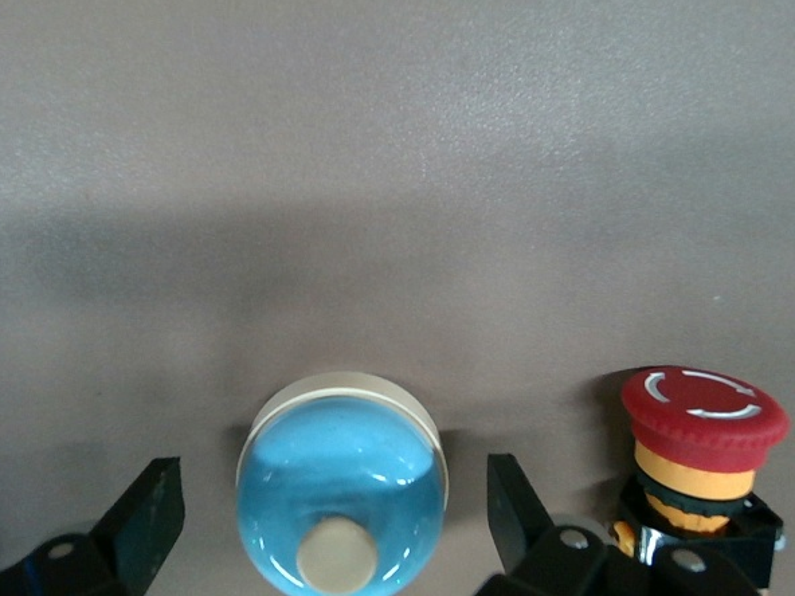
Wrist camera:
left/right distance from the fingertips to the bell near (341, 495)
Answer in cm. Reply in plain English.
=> In the left-right direction, the bell near (341, 495) is displaced from the claw by 0.4 cm to the right.
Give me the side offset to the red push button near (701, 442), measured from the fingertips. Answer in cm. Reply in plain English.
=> Taken left-right from the claw, the red push button near (701, 442) is located 9.4 cm to the right.
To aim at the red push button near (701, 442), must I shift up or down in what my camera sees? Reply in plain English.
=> In my own camera frame, to point at the red push button near (701, 442) I have to go up.
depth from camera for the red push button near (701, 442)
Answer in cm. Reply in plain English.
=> The scene depth at the red push button near (701, 442) is 12.8 cm.
